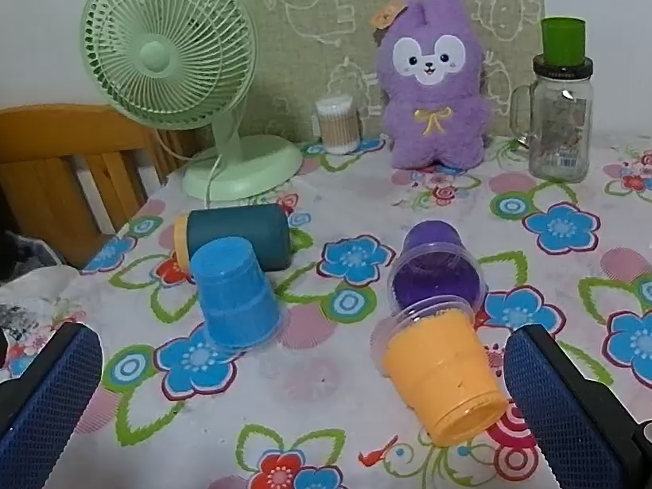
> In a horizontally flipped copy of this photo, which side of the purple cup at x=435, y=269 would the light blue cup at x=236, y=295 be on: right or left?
right
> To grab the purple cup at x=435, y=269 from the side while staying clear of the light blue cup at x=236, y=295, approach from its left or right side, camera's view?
right
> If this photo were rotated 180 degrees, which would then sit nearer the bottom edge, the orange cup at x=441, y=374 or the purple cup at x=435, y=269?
the purple cup
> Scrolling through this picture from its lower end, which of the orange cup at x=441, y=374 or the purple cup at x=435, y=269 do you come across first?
the orange cup
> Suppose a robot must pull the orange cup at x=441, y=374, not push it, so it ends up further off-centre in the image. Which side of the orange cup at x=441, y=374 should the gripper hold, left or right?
right
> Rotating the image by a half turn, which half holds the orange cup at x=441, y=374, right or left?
left
